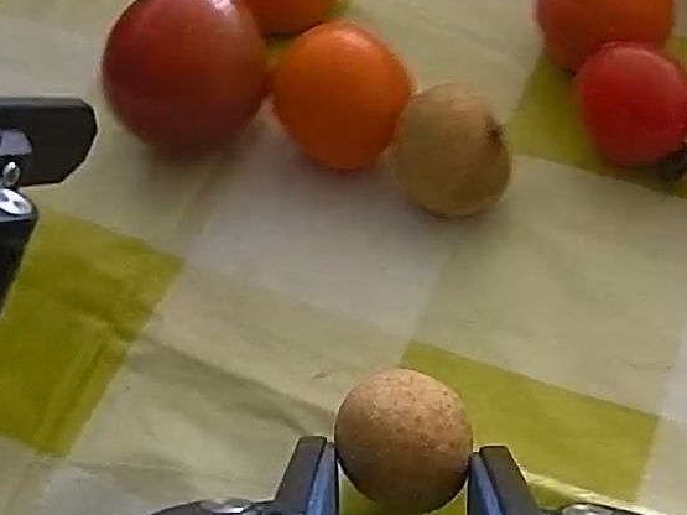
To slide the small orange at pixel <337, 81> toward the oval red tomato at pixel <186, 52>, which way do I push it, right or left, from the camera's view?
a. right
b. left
b.
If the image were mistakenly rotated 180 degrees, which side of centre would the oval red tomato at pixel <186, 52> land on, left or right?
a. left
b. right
b.
